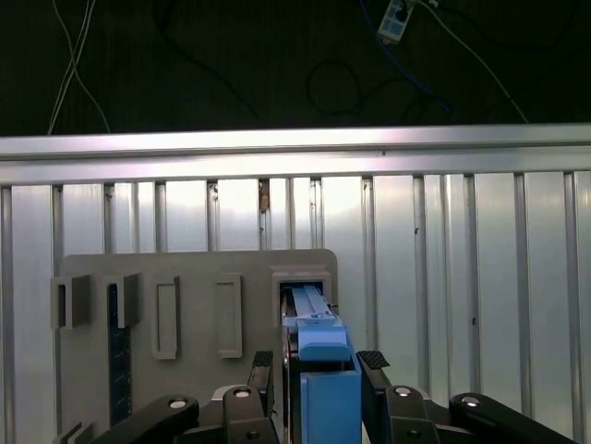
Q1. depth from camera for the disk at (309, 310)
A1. ~16.8 cm.

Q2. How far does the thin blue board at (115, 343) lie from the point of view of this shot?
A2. ~25.0 cm.

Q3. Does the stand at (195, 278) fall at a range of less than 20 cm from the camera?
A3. No.

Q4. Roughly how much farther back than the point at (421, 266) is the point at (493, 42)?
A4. ~83.7 cm.

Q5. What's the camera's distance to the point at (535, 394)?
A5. ~28.0 cm.

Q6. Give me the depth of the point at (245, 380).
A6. ~26.9 cm.

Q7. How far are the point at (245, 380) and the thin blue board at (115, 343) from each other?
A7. ~9.4 cm.

